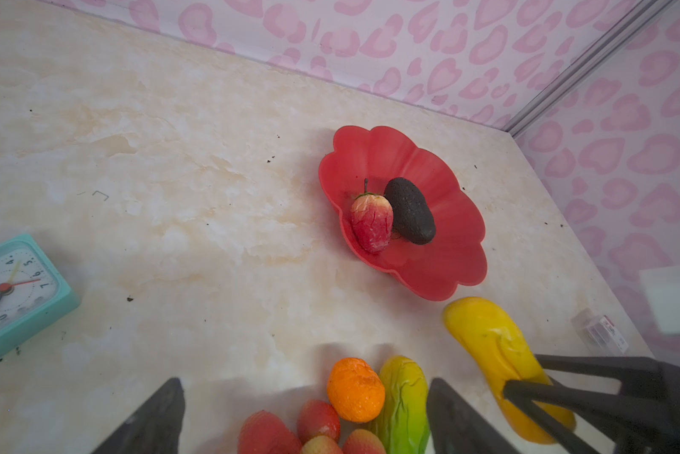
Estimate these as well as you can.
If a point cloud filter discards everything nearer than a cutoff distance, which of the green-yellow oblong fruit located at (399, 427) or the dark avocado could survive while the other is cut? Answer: the dark avocado
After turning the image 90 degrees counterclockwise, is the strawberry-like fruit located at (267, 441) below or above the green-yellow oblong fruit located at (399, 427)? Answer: below
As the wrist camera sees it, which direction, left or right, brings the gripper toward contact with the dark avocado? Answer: right
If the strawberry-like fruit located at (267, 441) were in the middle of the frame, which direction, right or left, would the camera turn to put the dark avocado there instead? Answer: right
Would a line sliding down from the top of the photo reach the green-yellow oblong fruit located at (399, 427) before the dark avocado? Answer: no
